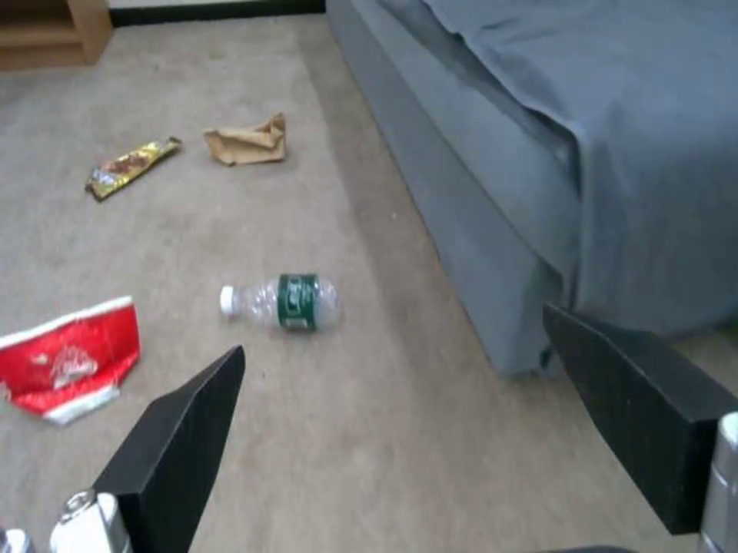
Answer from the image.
Operator: nearer the camera? the snack wrapper at (131, 165) or the crushed red-and-white cup at (69, 362)
Robot: The crushed red-and-white cup
Operator: Distance of the crumpled paper bag at (248, 140) from the lens?
Robot: 830 mm
Operator: Say the depth of the spot at pixel (617, 358).
Robot: 93 mm
Operator: How far from the camera would you say the spot at pixel (345, 489) is?
Robot: 434 mm
